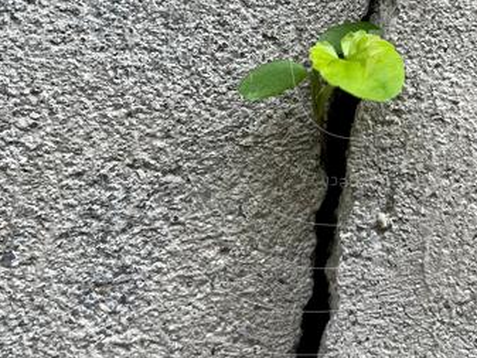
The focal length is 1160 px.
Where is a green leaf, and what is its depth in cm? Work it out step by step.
Location: (361, 65)
Edges: (310, 51), (405, 78)
Size in the image = √((405 - 310)² + (78 - 51)²) = 99 px
Actual size ≈ 1.8 cm
Distance = focal length · actual size / size in the image = 1160 · 1.8 / 99 = 21.1 cm
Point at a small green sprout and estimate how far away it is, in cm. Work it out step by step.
Location: (334, 68)
Edges: (238, 87), (401, 57)
Size in the image = √((401 - 238)² + (87 - 57)²) = 166 px
Actual size ≈ 3.0 cm
Distance = focal length · actual size / size in the image = 1160 · 3.0 / 166 = 21.0 cm
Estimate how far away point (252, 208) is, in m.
0.227
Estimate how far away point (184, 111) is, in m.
0.222
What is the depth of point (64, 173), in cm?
21.8
